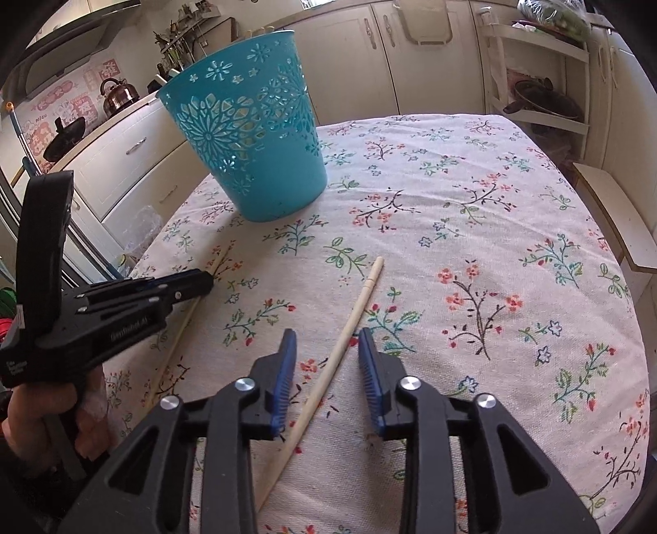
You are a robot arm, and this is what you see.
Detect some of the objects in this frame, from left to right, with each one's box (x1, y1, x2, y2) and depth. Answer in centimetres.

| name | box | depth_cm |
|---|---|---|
| clear plastic bag | [123, 205, 163, 262] | 81.3 |
| turquoise plastic basket | [158, 30, 327, 222] | 14.4 |
| wooden chopstick | [255, 257, 384, 511] | 9.3 |

